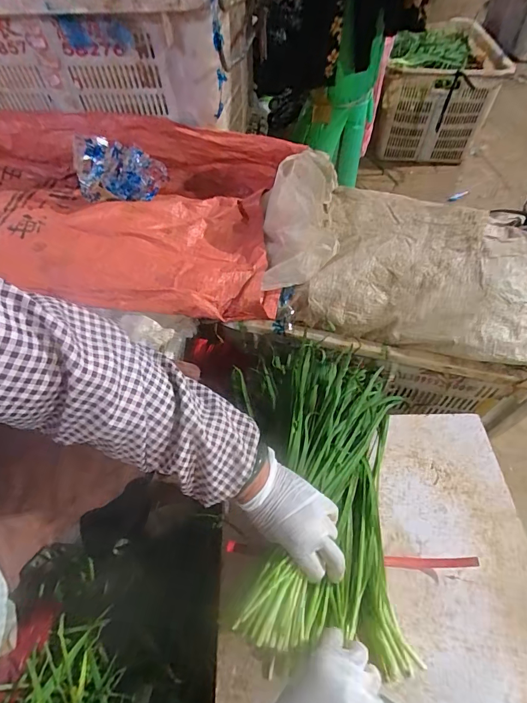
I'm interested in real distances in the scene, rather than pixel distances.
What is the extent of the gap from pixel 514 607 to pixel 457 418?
0.860 ft

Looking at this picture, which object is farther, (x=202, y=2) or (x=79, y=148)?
(x=79, y=148)

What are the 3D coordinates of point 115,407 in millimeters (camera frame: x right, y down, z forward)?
(-131, 50, 351)

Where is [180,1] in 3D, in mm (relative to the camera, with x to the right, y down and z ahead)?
(-121, -511, 579)

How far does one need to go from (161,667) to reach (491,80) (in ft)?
7.465

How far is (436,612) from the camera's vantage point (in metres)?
0.478

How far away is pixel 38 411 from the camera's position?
0.336 meters

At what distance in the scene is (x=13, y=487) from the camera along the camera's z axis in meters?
0.413

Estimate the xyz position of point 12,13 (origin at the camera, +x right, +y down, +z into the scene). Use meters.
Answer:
(-0.396, -0.532, 0.624)

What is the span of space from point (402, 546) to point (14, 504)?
467mm

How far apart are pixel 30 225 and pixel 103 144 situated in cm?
19.3

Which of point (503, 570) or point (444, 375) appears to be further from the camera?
point (444, 375)

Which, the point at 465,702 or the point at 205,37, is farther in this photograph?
the point at 205,37

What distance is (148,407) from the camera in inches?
15.04

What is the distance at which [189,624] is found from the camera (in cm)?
56.0

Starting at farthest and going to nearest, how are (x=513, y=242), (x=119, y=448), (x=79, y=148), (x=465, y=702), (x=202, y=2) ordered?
(x=513, y=242), (x=79, y=148), (x=202, y=2), (x=465, y=702), (x=119, y=448)

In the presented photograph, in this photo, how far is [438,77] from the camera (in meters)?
1.687

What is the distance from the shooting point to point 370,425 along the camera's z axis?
0.598 metres

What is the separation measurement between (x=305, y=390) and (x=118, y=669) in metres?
0.440

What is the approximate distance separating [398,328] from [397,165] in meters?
1.706

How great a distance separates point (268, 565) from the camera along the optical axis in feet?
1.440

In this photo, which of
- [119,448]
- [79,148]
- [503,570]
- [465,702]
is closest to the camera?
[119,448]

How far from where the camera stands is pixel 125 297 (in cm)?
61.9
